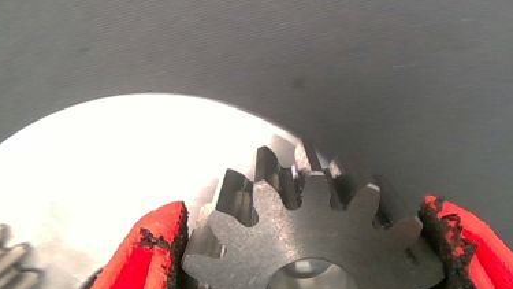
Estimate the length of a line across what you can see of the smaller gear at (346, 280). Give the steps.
True size ≈ 3.8 cm
Edges: (190, 276), (436, 283)
Size in the image = √((436 - 190)² + (283 - 276)²) = 246 px
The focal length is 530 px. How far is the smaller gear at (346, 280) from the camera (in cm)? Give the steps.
Distance from the camera = focal length · true size / size in the image = 530 · 3.8 / 246 = 8.2 cm
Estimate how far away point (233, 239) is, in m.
0.079
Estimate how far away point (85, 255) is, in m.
0.144
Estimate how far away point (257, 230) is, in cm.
7.9
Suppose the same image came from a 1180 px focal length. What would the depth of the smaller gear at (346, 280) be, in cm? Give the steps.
Distance from the camera = focal length · true size / size in the image = 1180 · 3.8 / 246 = 18.2 cm
